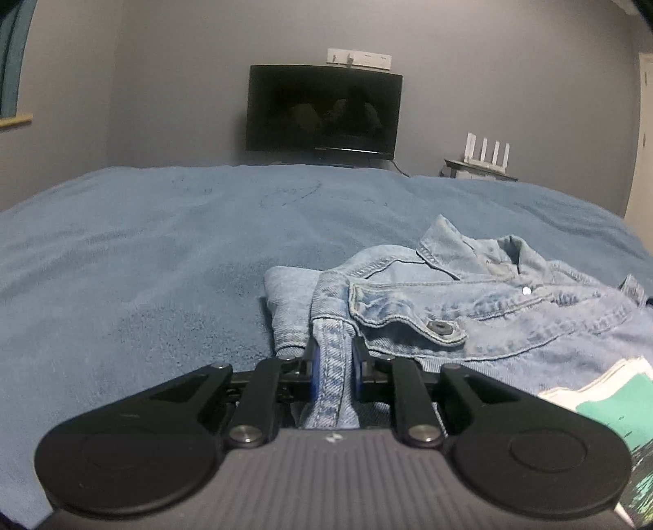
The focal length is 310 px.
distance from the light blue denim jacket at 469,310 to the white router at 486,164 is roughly 164.4cm
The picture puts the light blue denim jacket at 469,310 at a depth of 19.8cm.
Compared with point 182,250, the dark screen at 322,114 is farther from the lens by 99.9cm.
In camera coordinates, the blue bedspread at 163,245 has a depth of 29.6cm.
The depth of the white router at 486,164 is 149.6cm.
